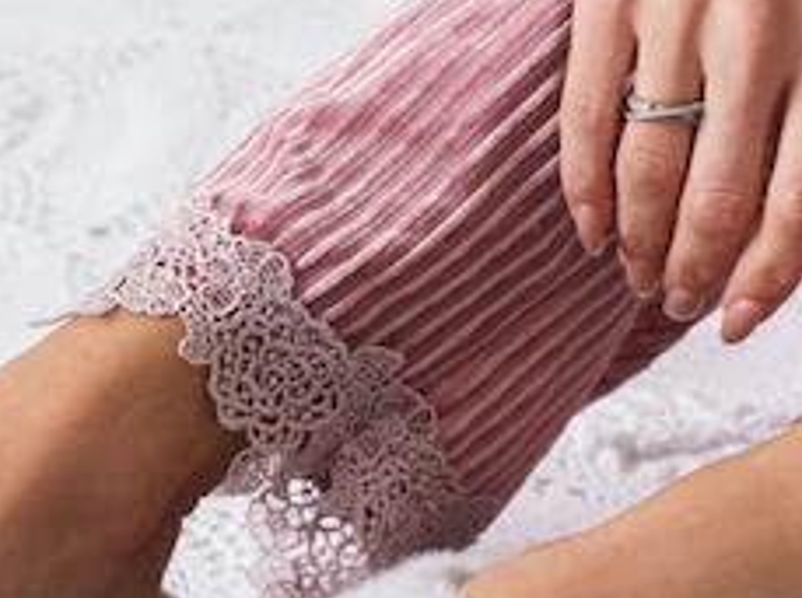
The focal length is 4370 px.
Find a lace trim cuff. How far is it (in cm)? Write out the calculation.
Location: (299, 410)
Endpoints: (166, 225), (397, 557)
Apparent size = √((397 - 166)² + (557 - 225)²) = 404 px
Real size ≈ 13.2 cm
Distance = focal length · real size / apparent size = 4370 · 13.2 / 404 = 142.8 cm
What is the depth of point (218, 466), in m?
1.417
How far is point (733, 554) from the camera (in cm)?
131.5
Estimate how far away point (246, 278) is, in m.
1.396
